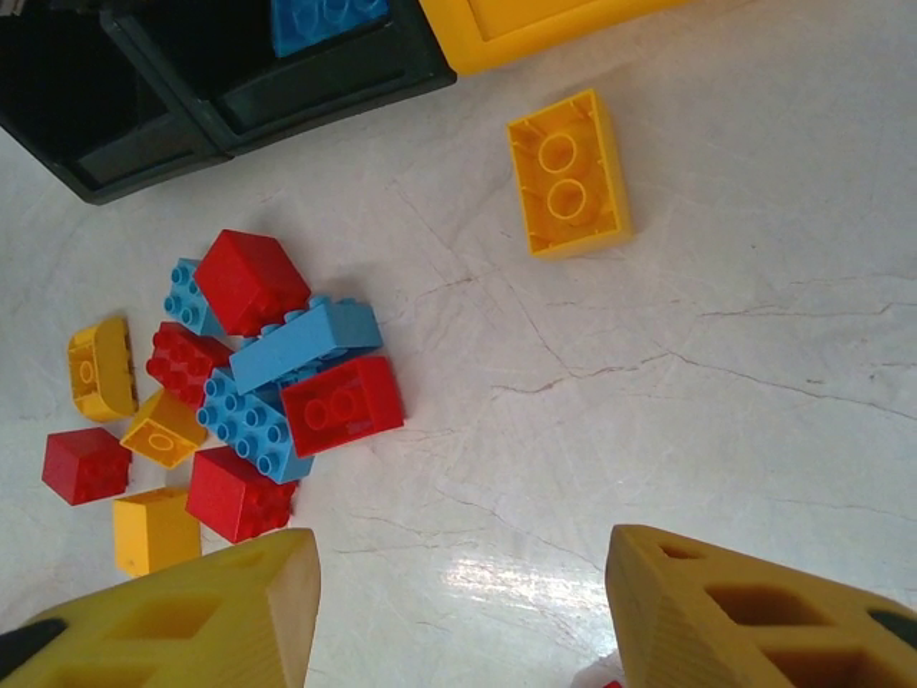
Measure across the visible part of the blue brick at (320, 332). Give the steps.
Physical size ≈ 6.9 cm
Opposite edges: (233, 367), (371, 312)
Apparent size = √((371 − 233)² + (367 − 312)²) = 149 px
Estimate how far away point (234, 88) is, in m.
0.230
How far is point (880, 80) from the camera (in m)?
0.160
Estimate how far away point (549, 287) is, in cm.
21.2
